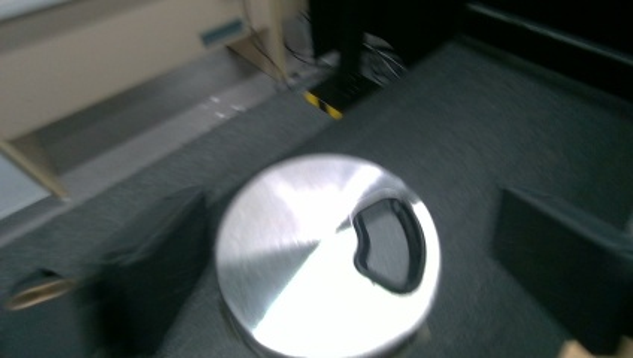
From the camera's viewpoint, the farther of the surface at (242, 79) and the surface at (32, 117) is the surface at (242, 79).
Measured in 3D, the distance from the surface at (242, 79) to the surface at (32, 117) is 3.5 feet.
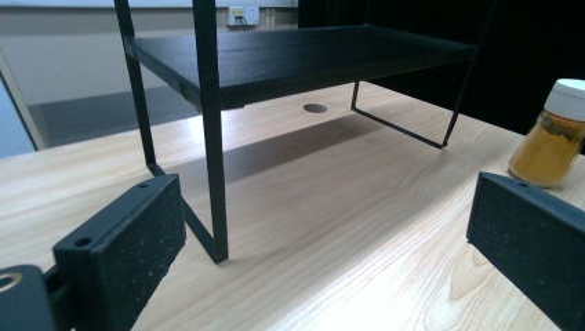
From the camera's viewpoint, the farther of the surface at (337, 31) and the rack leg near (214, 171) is the surface at (337, 31).
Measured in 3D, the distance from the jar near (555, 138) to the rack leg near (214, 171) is 1.7 feet.
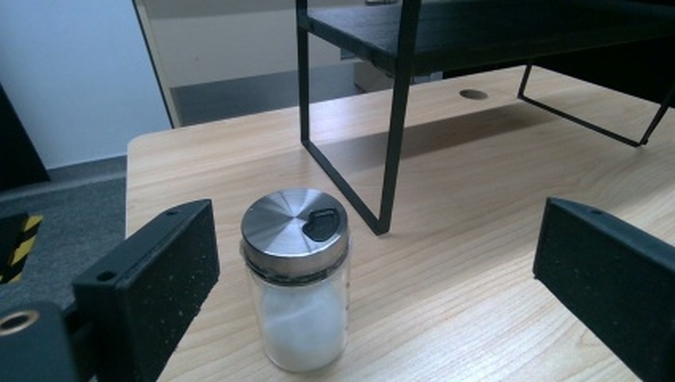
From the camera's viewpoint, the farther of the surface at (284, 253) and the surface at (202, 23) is the surface at (202, 23).
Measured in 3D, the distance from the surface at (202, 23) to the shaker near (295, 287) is 5.1 feet.
